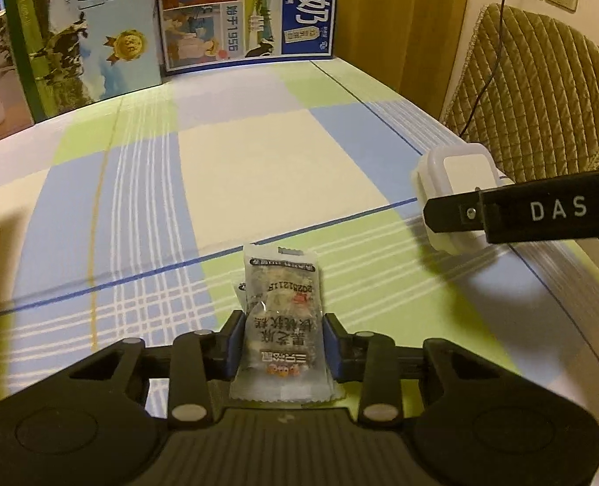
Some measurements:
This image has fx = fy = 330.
Q: Give me the direct distance from the checked tablecloth near [250, 168] to point [518, 337]. Give it in inches. Digits only.
A: 9.5
Q: how far away is the checked tablecloth near [250, 168] from the camera in this shot
Give it in inches. Digits only.
A: 10.5
Q: How far off is point [272, 167] from whoever took this picture in inches? Digits only.
A: 10.7
Q: Check whether point [295, 151] lies at a greater depth than point [518, 337]. Yes or no?
A: Yes.
Q: How much farther off is point [132, 34] than point [444, 170] in inches? Digits only.
A: 6.2
